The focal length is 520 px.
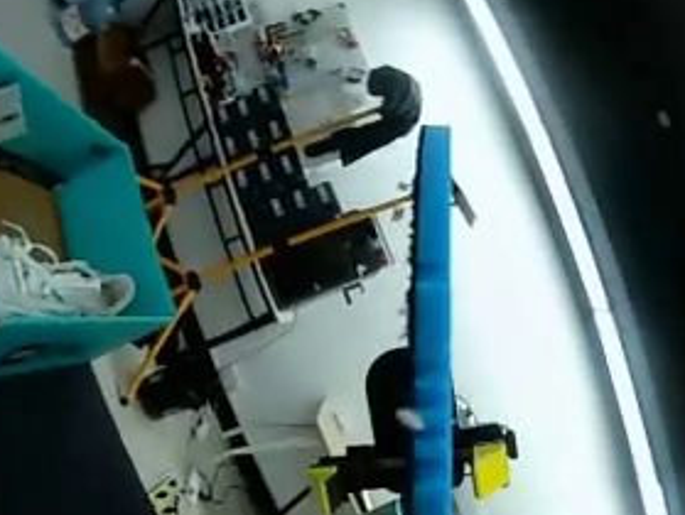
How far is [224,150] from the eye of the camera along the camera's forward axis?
282.1 cm

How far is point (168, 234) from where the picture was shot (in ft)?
10.608

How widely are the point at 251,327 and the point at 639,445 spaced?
101.07 inches

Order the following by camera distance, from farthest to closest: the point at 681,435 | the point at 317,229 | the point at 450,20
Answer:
the point at 450,20
the point at 681,435
the point at 317,229

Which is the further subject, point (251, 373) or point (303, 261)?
point (251, 373)

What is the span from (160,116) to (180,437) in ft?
7.024

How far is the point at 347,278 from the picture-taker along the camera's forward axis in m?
2.802

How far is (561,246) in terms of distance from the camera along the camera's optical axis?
3.219 m

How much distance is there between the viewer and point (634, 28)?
2.802 metres

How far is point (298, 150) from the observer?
2769mm

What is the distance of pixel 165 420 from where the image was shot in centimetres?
246.9

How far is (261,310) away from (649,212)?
2549 mm

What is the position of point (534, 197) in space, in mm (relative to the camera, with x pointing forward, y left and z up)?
(3269, -1250, 432)

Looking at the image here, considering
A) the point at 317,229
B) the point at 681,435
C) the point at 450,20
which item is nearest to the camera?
the point at 317,229

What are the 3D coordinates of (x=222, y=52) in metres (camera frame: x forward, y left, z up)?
(3.108, 0.804, 1.338)

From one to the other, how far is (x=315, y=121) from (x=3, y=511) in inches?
105.38

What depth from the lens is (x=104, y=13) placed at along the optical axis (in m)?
2.647

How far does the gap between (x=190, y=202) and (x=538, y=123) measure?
222.3 centimetres

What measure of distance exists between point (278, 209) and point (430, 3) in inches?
79.36

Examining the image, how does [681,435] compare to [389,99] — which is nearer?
[389,99]

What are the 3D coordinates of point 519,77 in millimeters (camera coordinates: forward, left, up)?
(2977, -1043, 1171)

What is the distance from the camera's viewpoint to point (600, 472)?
9.862 feet
